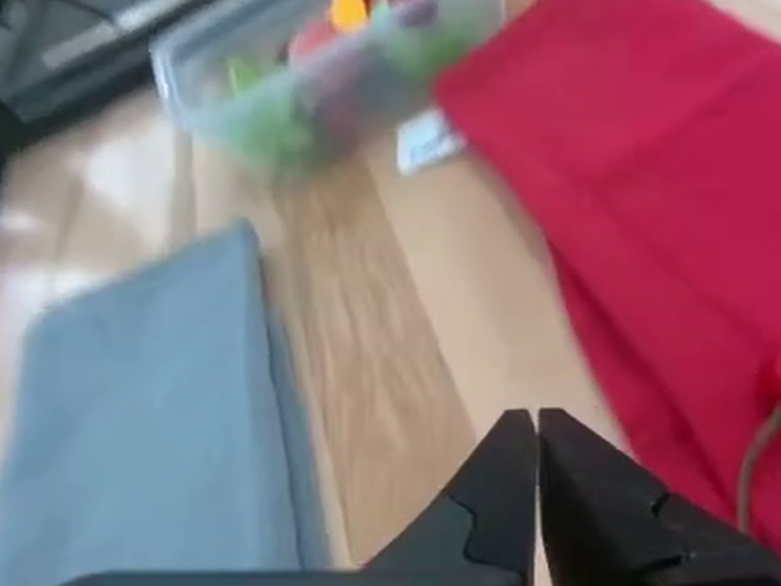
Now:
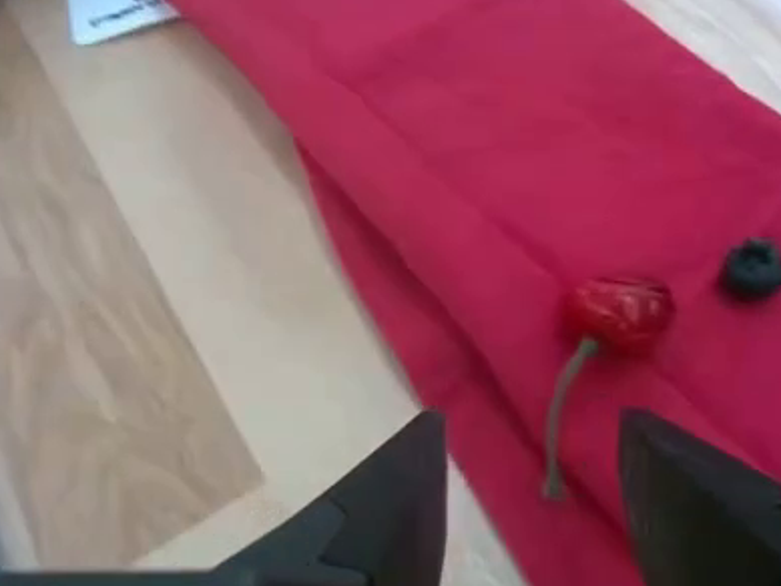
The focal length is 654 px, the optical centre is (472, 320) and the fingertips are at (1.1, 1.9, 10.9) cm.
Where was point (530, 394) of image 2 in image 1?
[726, 453]
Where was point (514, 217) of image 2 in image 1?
[729, 297]
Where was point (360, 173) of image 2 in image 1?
[592, 262]
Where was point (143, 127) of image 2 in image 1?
[440, 231]
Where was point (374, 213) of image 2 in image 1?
[601, 295]
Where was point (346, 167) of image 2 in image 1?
[582, 258]
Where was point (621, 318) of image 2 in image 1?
out of view
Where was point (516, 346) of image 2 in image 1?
[717, 409]
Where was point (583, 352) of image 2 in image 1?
[776, 417]
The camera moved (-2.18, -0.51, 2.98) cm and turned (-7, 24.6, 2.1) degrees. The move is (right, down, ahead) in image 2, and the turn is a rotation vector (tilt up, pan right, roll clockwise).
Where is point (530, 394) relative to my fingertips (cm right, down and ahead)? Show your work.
Same point in image 1: (726, 453)
Lens distortion: small
Without the rotation = (726, 453) rotated by (7, -24.6, -2.1) degrees = (434, 361)
Shift in x = 434 − 530 = -96 px
Pixels from centre = 434 − 472 = -38 px
Depth = (focal length × move right − pixels from centre × move ahead) ÷ shift = (654 × (-2.18) − (-38) × 2.98) ÷ (-96) = (-1425.72 − (-113.24)) ÷ (-96) = -1312.48 ÷ (-96) = 13.7 cm
Right of the camera = (x − centre x) × depth ÷ focal length = (530 − 472) × 13.7 ÷ 654 = 1.2 cm
Down from the camera = (y − centre y) × depth ÷ focal length = (394 − 320) × 13.7 ÷ 654 = 1.6 cm
From the fingertips = (right, down, depth) − fingertips = (1.2, 1.6, 13.7) − (1.1, 1.9, 10.9) = (0.1, -0.3, 2.8) cm
Between the fingers? no
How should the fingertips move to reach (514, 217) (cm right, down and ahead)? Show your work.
Same point in image 1: (729, 297)
Lens distortion: small
Without the rotation = (729, 297) rotated by (7, -24.6, -2.1) degrees = (435, 216)
Shift in x = 435 − 514 = -79 px
Pixels from centre = 435 − 472 = -37 px
Depth = (focal length × move right − pixels from centre × move ahead) ÷ shift = (654 × (-2.18) − (-37) × 2.98) ÷ (-79) = (-1425.72 − (-110.26)) ÷ (-79) = -1315.46 ÷ (-79) = 16.7 cm
Right of the camera = (x − centre x) × depth ÷ focal length = (514 − 472) × 16.7 ÷ 654 = 1.1 cm
Down from the camera = (y − centre y) × depth ÷ focal length = (217 − 320) × 16.7 ÷ 654 = -2.6 cm
From the fingertips = (right, down, depth) − fingertips = (1.1, -2.6, 16.7) − (1.1, 1.9, 10.9) = (0.0, -4.5, 5.8) cm
Between the fingers? no
